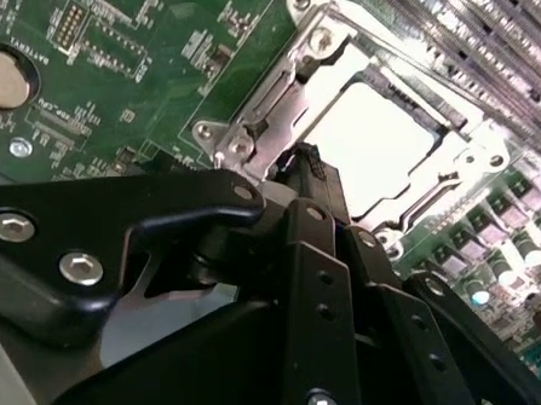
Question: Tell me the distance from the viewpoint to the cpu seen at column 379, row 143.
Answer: Approximately 17.1 centimetres.

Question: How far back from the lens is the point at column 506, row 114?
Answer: Approximately 17.2 centimetres.

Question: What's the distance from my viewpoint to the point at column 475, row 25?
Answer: Approximately 15.2 centimetres.

